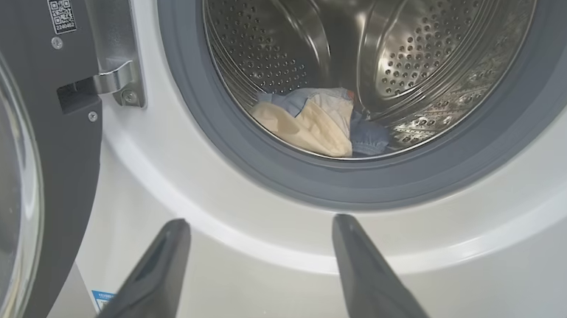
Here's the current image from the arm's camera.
The spot at pixel (402, 6) — depth (m)?
=> Estimated at 0.535 metres.
Estimate, in the real 3D scene, the distance from the spot at pixel (402, 6) to the drum near (427, 16). In m, please.
=> It comes to 0.041 metres.
Give me the depth of the spot at pixel (541, 135). In m, please.
=> Roughly 0.306 metres from the viewpoint.
Which object has the greater depth, the drum near (427, 16) or the spot at pixel (304, 229)?
=> Probably the drum near (427, 16).
Quick one: how much further out is the spot at pixel (223, 308) than the spot at pixel (211, 250) (m)?
=> Close to 0.059 metres.
What's the camera's distance to the spot at pixel (483, 121) (m)?
=> It's about 0.333 metres away.
